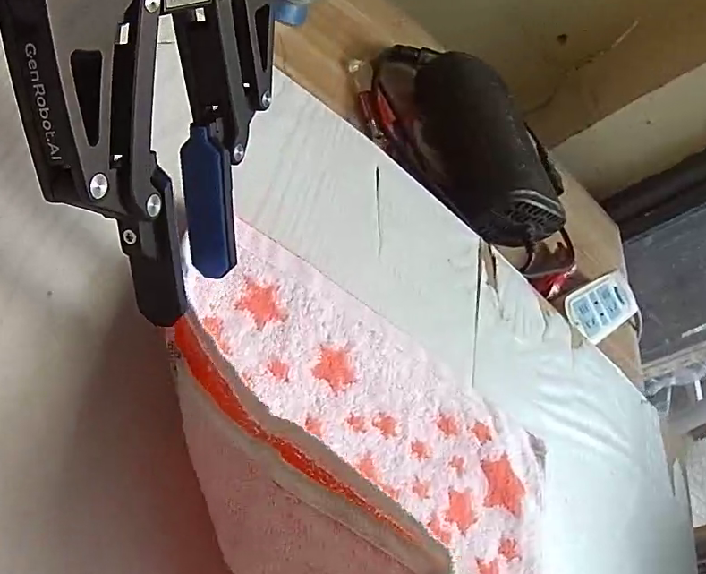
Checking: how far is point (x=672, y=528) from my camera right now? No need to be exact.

50 cm

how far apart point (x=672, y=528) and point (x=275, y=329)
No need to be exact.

41 cm

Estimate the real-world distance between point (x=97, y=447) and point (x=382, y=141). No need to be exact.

35 cm

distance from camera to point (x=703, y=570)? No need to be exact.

63 cm

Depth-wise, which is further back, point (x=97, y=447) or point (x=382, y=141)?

Point (x=382, y=141)

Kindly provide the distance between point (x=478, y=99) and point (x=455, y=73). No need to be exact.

3 cm

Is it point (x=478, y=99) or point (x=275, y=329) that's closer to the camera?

Point (x=275, y=329)

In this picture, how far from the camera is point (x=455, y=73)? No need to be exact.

55 cm

